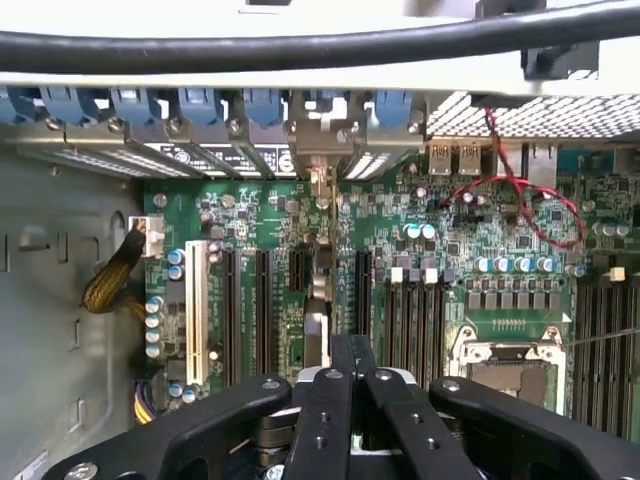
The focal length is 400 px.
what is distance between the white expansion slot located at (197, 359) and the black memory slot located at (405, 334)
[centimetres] About 12.8 cm.
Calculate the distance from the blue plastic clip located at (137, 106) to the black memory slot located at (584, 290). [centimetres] About 26.8 cm.
